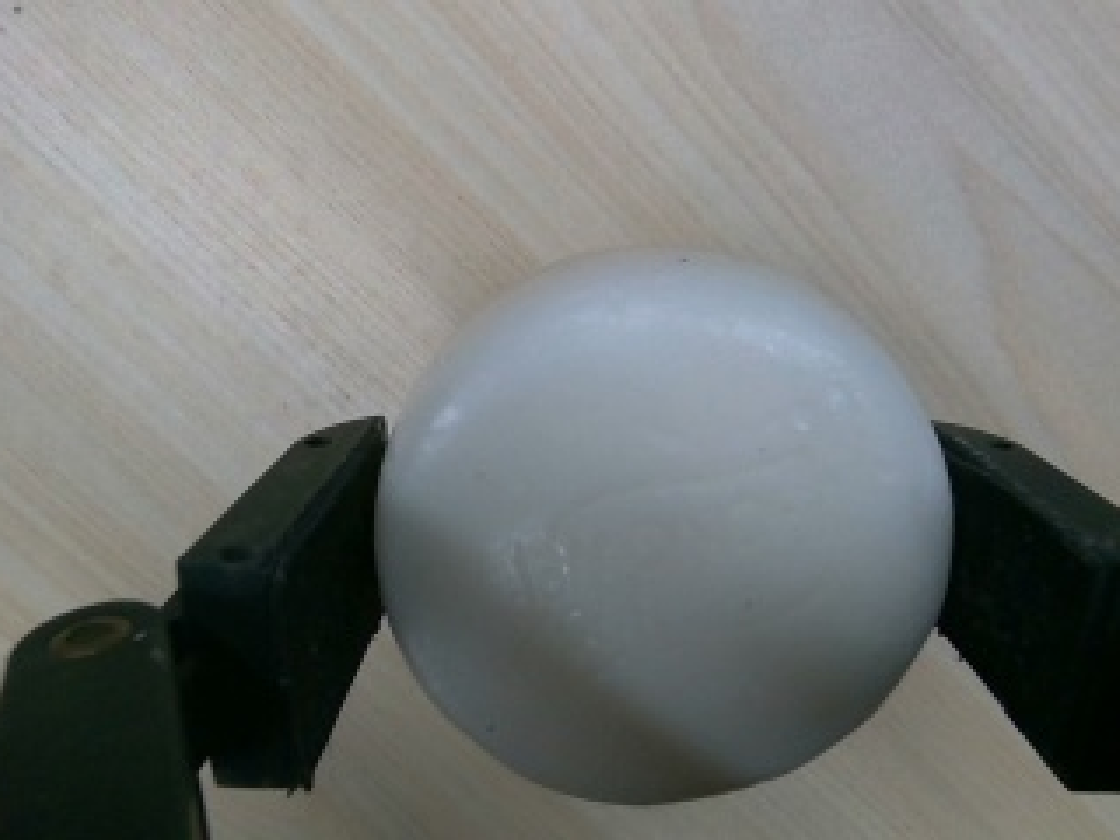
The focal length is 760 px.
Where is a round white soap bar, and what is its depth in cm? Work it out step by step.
Position in the image: (663, 498)
Edge pixels: (462, 728), (860, 329)
Size in pixels = sqrt((860 - 462)**2 + (728 - 329)**2) = 564 px
Real size ~ 5.7 cm
Distance = focal length * real size / size in pixels = 760 * 5.7 / 564 = 7.7 cm
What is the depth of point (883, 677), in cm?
7.6
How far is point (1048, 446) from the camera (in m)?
0.153
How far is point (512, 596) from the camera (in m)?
0.074
